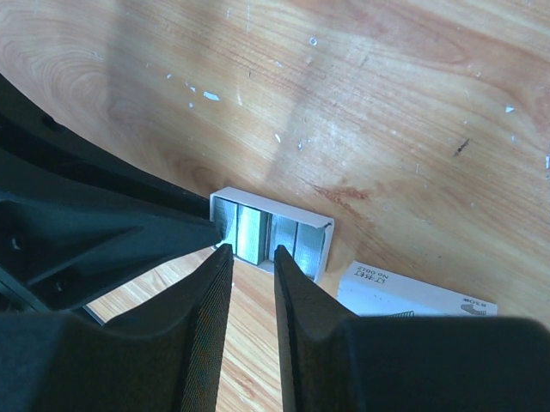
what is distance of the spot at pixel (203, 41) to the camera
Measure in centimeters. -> About 16.0 centimeters
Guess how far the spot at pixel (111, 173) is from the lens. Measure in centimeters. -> About 15.4 centimeters
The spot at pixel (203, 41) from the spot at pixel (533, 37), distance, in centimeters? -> About 12.1 centimeters
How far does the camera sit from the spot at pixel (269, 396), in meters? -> About 0.216 meters
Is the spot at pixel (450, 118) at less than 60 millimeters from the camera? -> No
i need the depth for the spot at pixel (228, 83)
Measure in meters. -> About 0.161 meters
